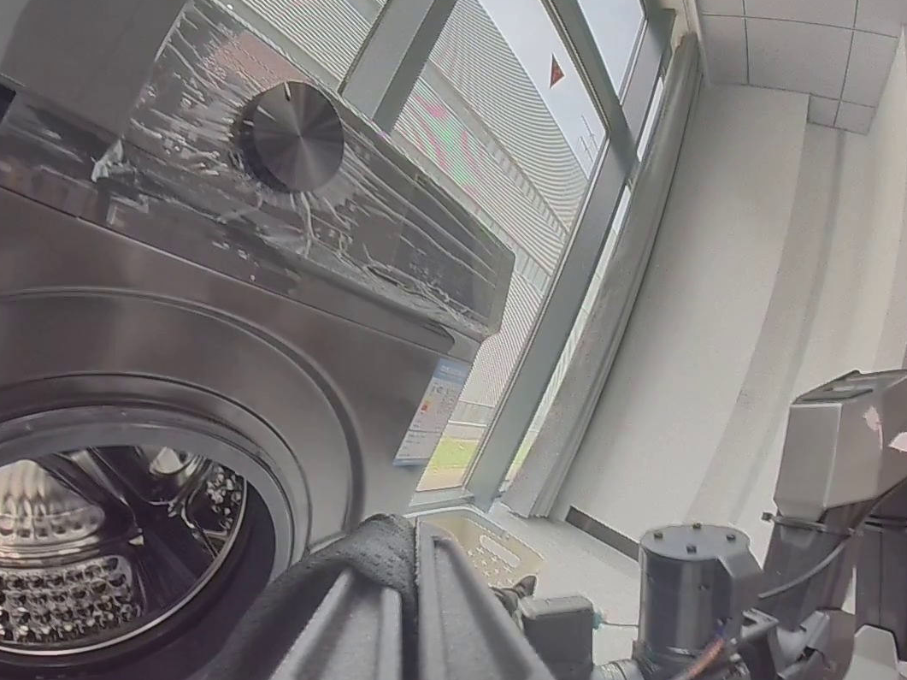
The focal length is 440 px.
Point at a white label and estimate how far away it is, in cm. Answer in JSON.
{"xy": [447, 384], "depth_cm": 42.7}
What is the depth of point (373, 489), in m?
0.398
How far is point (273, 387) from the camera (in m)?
0.288
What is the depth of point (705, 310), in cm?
210.2
